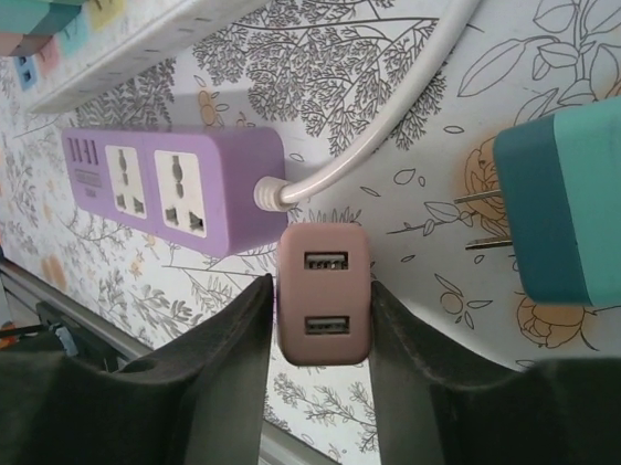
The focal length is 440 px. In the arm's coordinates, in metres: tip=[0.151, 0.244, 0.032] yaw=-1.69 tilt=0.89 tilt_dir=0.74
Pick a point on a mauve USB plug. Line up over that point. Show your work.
Mauve USB plug: pixel (322, 294)
Where the gripper would land: (360, 271)
Error right in the image ≈ 0.017 m (as if seen from straight overhead; perspective puts the point's pixel left of the landing spot)
Error up in the image ≈ 0.009 m (as if seen from straight overhead; perspective puts the point's pixel below the landing spot)
Image right, in the arm's axes = (cos(yaw), sin(yaw)) = (cos(-1.69), sin(-1.69)) = (-0.119, -0.993)
Image up, in the arm's axes = (-sin(yaw), cos(yaw)) = (0.993, -0.119)
Move = error right · image right + error up · image up = 0.017 · (-0.119, -0.993) + 0.009 · (0.993, -0.119) = (0.007, -0.018) m
Goal = tip + move = (0.151, 0.244) + (0.007, -0.018) = (0.158, 0.226) m
Distance to move = √(0.007² + (-0.018)²) = 0.019 m
Already lined up (within 0.02 m)? 0.019 < 0.02, so yes
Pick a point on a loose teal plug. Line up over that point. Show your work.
Loose teal plug: pixel (598, 209)
Where the gripper would land: (360, 271)
Error right in the image ≈ 0.077 m
Error up in the image ≈ 0.045 m
Image right, in the arm's axes = (cos(yaw), sin(yaw)) = (cos(-1.69), sin(-1.69)) = (-0.119, -0.993)
Image up, in the arm's axes = (-sin(yaw), cos(yaw)) = (0.993, -0.119)
Move = error right · image right + error up · image up = 0.077 · (-0.119, -0.993) + 0.045 · (0.993, -0.119) = (0.036, -0.082) m
Goal = tip + move = (0.151, 0.244) + (0.036, -0.082) = (0.187, 0.162) m
Distance to move = √(0.036² + (-0.082)²) = 0.090 m
Already lined up (within 0.02 m)? 0.090 ≥ 0.02, so no
